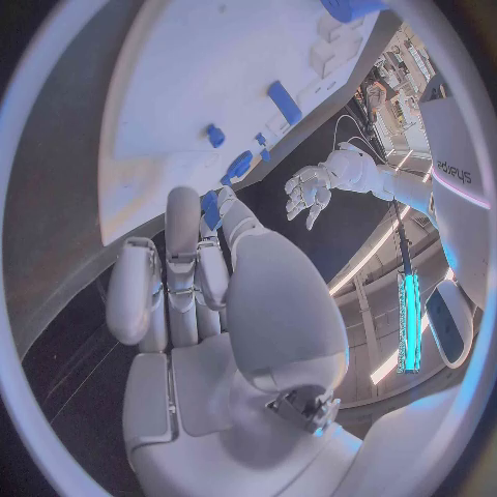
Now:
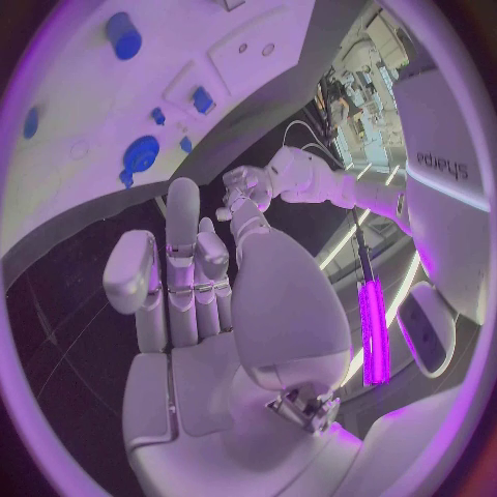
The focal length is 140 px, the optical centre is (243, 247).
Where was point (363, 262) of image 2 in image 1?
[404, 256]
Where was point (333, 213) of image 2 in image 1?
[376, 206]
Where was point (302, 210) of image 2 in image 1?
[346, 203]
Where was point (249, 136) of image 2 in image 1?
[301, 138]
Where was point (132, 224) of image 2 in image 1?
hidden
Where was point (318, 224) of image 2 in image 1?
[361, 217]
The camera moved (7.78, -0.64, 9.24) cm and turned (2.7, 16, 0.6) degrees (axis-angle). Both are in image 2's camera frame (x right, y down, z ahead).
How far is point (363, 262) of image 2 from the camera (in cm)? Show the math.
Same point in image 1: (404, 256)
Lens distortion: too large to triangulate
Depth ≈ 54.1 cm
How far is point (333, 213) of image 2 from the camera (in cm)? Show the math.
Same point in image 1: (376, 206)
Lens distortion: too large to triangulate
Depth ≈ 137.7 cm
